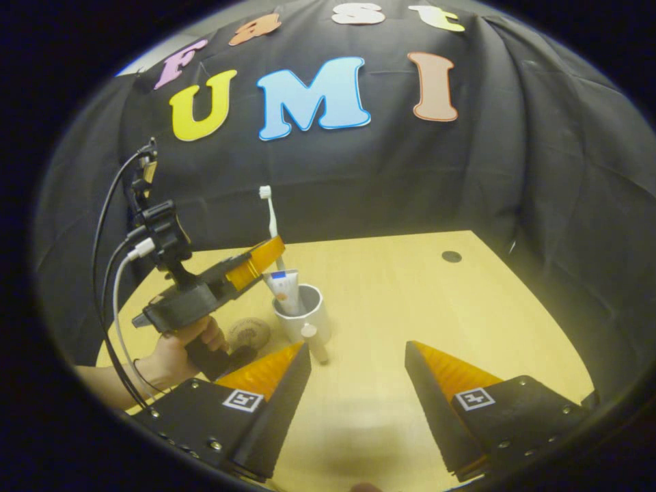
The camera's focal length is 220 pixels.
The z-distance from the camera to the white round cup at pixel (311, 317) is 27.2 centimetres.
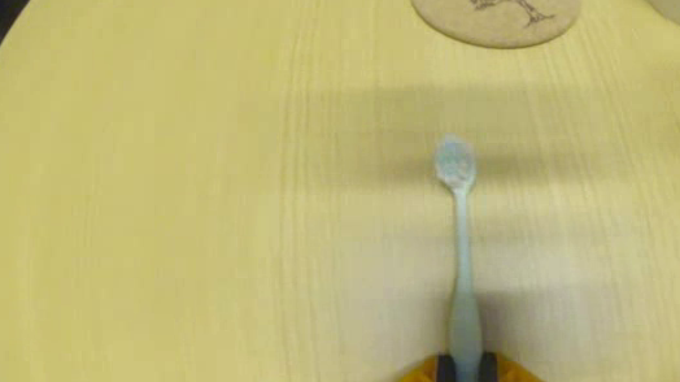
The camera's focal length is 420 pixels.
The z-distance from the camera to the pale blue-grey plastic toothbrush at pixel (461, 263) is 14.9 centimetres.
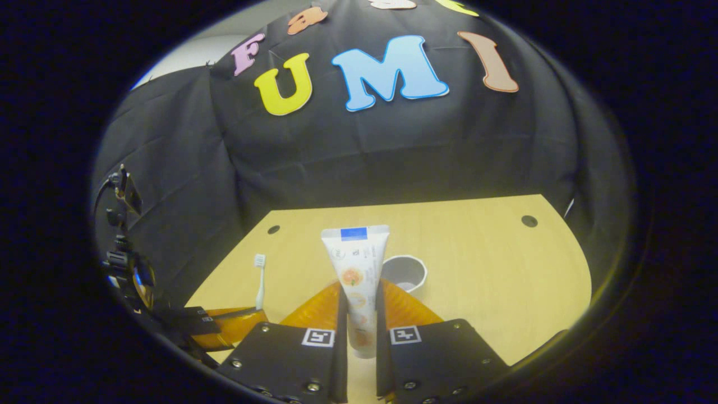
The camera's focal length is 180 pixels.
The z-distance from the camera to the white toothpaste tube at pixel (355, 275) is 11.8 centimetres.
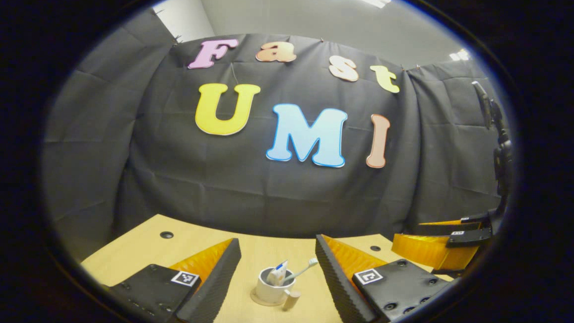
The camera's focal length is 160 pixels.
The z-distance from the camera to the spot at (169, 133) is 71.9 centimetres.
